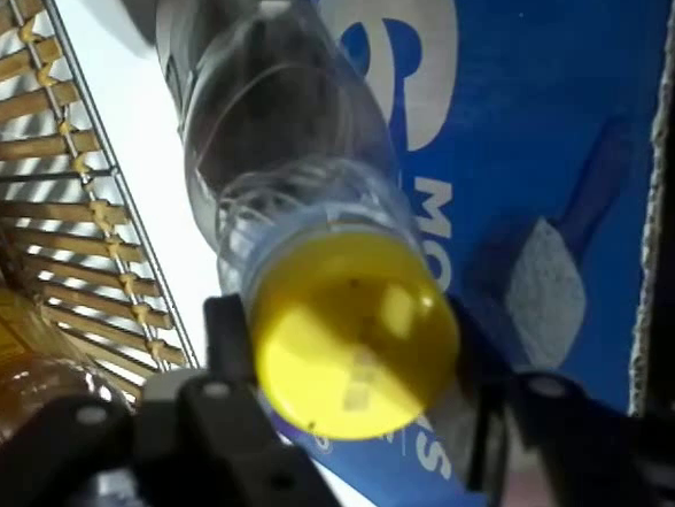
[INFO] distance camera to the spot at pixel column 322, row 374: 15.0 centimetres
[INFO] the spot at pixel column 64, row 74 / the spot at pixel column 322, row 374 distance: 19.6 centimetres
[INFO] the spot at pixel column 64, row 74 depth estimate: 29.7 centimetres
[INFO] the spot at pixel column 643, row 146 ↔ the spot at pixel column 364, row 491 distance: 22.1 centimetres
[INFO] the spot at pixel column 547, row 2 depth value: 26.4 centimetres
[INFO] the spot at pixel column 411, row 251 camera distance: 16.0 centimetres
